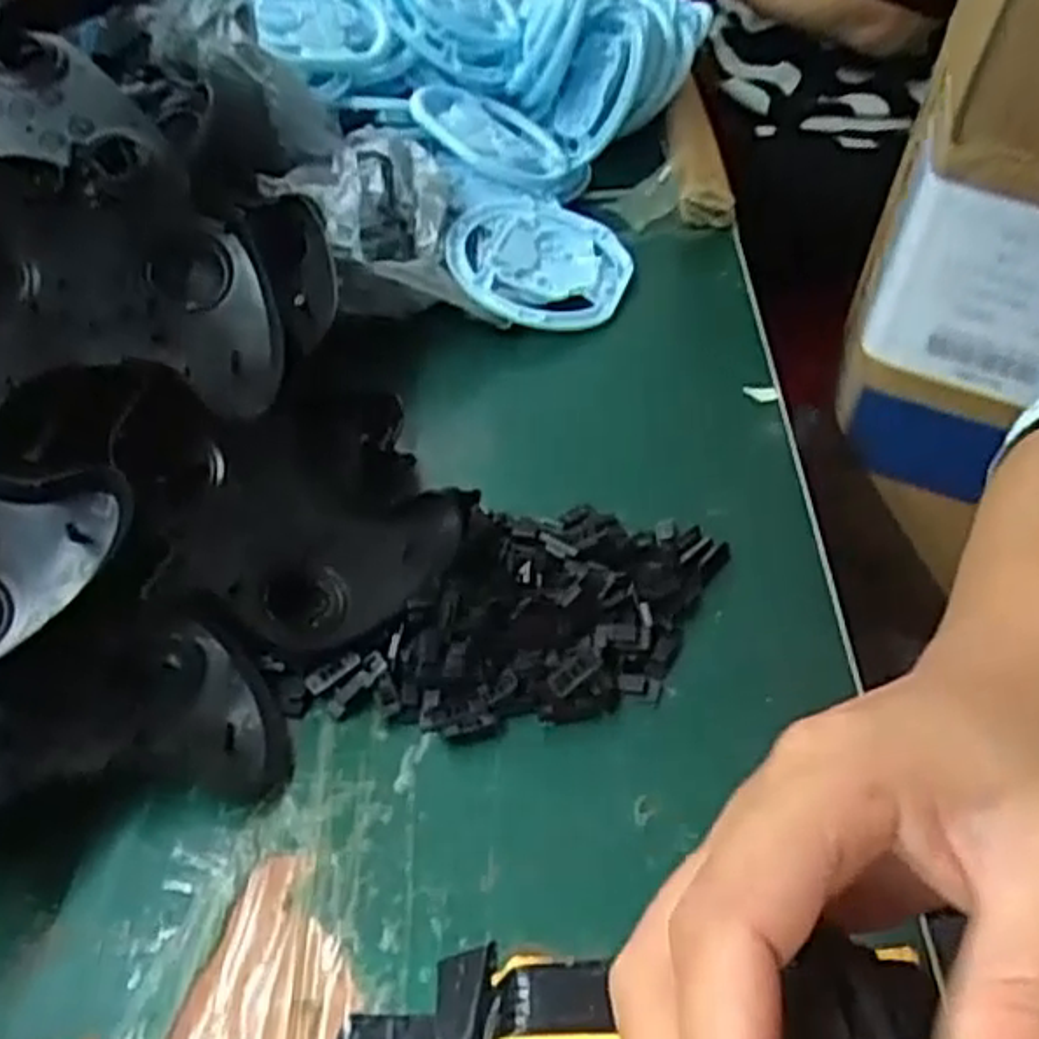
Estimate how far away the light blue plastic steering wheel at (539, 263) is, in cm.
59.7
